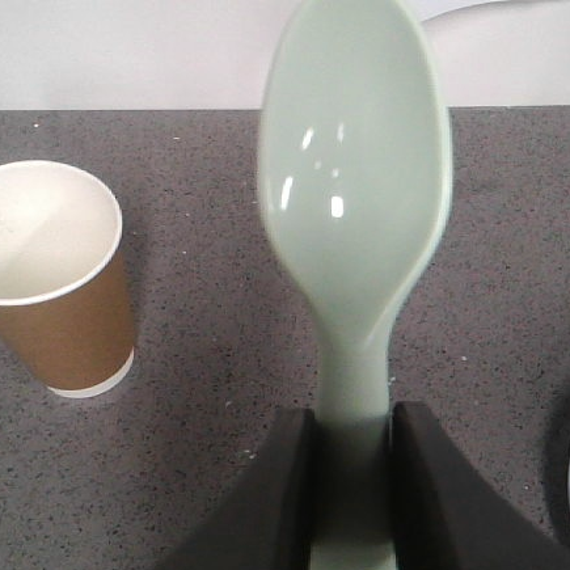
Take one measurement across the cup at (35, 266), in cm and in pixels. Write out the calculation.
True span: about 13.5 cm
Edges: (22, 161), (51, 391)
Apparent span = sqrt((51 - 22)^2 + (391 - 161)^2) = 232 px
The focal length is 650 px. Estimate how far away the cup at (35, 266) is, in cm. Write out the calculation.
Distance from the camera = focal length * true span / apparent span = 650 * 13.5 / 232 = 37.8 cm
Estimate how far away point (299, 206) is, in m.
0.131
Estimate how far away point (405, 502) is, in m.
0.100
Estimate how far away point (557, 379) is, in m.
0.454
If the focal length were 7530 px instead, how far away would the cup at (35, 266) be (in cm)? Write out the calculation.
Distance from the camera = focal length * true span / apparent span = 7530 * 13.5 / 232 = 438.2 cm
